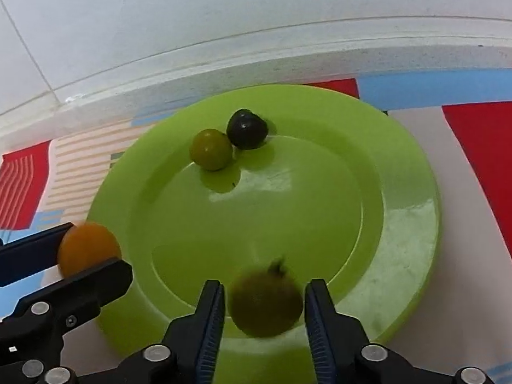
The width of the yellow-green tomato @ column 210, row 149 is 1.1 inches.
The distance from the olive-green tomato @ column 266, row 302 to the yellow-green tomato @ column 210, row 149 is 5.3 inches.
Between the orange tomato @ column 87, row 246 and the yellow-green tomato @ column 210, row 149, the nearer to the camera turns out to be the orange tomato.
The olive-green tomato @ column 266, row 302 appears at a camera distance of 4.3 inches.
